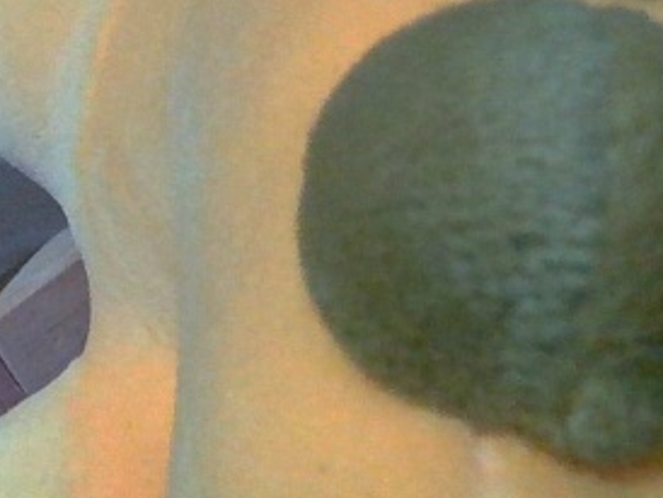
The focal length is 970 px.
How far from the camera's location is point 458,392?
2.18 inches

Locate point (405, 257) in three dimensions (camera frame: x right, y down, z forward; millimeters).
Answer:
(4, 0, 54)

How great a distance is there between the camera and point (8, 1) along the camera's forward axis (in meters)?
0.13

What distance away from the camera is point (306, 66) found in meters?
0.06

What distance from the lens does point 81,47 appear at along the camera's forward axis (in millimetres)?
116

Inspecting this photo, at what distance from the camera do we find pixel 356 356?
0.06m

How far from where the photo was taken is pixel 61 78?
11.8 cm

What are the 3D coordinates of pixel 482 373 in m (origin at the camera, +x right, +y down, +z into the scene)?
(0.008, 0.007, 0.054)

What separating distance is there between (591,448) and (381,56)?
2.6 cm

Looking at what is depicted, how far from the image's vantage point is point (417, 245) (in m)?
0.05

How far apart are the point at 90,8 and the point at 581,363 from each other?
0.09m

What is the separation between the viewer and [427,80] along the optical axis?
0.06 m

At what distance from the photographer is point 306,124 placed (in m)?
0.06

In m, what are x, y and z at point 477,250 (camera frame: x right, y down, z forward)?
(0.008, 0.000, 0.053)
